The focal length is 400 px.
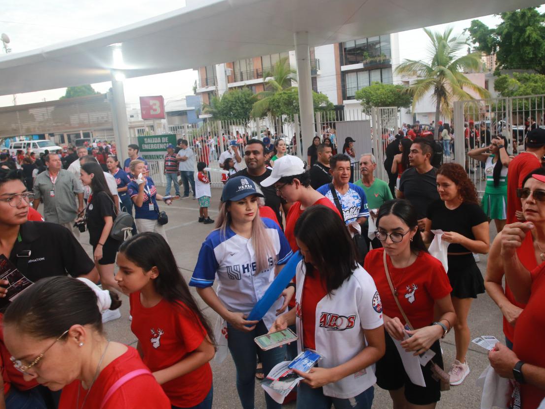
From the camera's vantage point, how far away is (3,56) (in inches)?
512

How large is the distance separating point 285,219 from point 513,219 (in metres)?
2.34

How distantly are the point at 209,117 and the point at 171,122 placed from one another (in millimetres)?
18387

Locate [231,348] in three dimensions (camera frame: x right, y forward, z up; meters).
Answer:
(-0.27, 2.80, -0.99)

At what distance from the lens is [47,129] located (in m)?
17.1

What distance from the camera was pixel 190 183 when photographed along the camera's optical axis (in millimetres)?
14112

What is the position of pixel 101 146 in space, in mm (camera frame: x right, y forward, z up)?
(-6861, 16453, 2383)

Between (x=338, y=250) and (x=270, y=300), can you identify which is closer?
(x=338, y=250)

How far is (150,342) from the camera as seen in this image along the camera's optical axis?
2.20m

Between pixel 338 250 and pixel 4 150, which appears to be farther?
pixel 4 150

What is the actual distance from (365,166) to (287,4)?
5.35 meters

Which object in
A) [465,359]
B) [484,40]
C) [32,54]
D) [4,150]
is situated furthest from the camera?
[484,40]

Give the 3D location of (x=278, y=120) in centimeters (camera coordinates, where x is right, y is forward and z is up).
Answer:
(22, 1341, 289)

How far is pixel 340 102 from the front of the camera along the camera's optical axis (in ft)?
149

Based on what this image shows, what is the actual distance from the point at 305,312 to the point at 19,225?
6.39 feet

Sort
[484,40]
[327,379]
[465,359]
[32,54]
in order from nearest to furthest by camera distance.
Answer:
[327,379] → [465,359] → [32,54] → [484,40]

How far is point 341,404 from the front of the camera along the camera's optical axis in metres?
2.05

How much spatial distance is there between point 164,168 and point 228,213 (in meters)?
11.5

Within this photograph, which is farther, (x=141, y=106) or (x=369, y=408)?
(x=141, y=106)

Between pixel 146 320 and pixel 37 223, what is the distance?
114 cm

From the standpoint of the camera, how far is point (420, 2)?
8.82 meters

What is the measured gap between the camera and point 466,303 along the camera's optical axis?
329 cm

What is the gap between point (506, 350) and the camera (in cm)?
167
